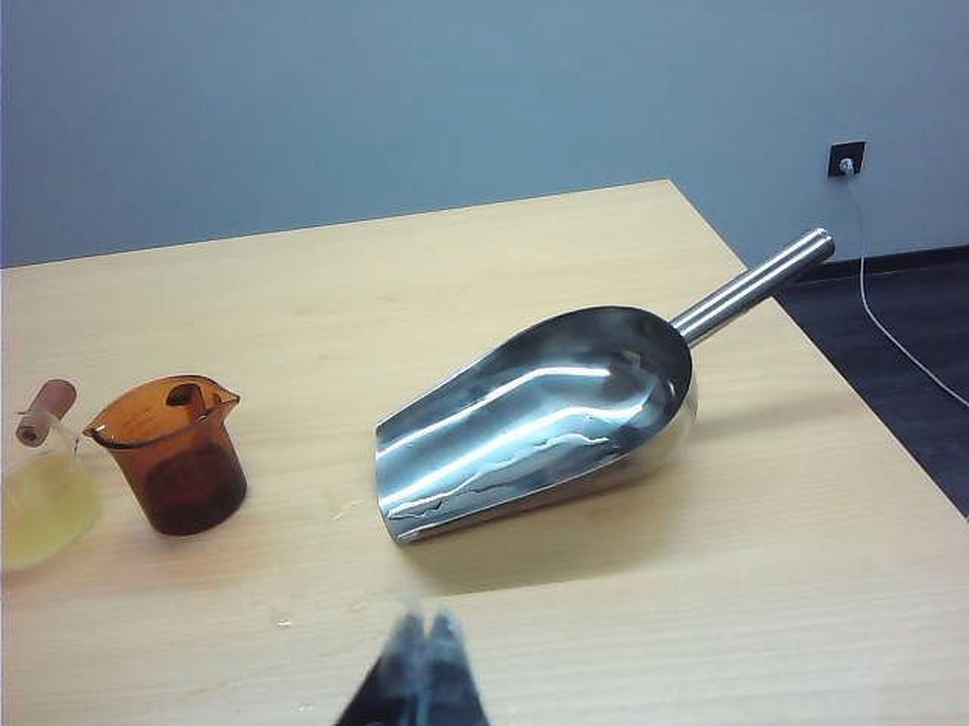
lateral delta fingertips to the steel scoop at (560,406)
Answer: 0.040 metres right
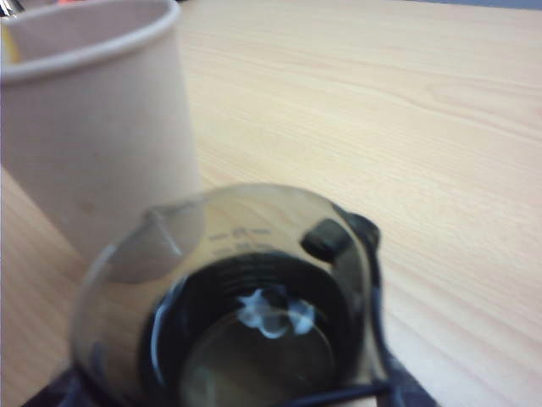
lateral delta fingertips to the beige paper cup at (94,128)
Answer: 0.043 metres left
